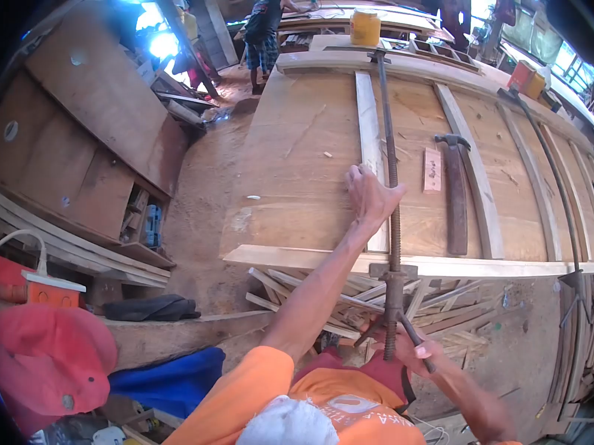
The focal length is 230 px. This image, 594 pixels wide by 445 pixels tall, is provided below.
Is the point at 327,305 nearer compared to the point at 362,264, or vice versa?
the point at 327,305

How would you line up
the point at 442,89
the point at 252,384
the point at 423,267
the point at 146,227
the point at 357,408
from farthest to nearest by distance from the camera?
1. the point at 146,227
2. the point at 442,89
3. the point at 423,267
4. the point at 357,408
5. the point at 252,384

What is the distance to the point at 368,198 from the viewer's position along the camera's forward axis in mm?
403

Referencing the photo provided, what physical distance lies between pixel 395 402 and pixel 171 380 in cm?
52.0

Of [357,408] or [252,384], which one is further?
[357,408]

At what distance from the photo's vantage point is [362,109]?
576mm

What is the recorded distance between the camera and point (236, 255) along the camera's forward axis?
1.471 ft

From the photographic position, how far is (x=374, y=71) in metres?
0.622

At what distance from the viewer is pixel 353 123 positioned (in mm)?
592

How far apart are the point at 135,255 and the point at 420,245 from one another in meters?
1.724

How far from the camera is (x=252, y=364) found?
229 millimetres

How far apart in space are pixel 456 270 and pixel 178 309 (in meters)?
0.613

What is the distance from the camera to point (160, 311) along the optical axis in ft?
1.311

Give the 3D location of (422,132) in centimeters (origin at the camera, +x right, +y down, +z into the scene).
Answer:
(35.4, -26.7, 54.7)

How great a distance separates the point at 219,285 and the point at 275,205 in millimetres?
1312

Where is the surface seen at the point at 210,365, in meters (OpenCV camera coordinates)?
(-0.210, 0.327, 0.429)

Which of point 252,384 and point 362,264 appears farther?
point 362,264

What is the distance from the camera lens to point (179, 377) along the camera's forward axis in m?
0.354

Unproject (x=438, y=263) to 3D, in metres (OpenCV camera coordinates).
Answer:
(0.280, 0.078, 0.384)

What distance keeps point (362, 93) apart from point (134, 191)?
1792 mm

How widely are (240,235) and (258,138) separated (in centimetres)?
28.6

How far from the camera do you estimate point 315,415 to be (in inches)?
6.42

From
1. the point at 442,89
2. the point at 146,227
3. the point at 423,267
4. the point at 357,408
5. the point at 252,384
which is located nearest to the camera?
the point at 252,384
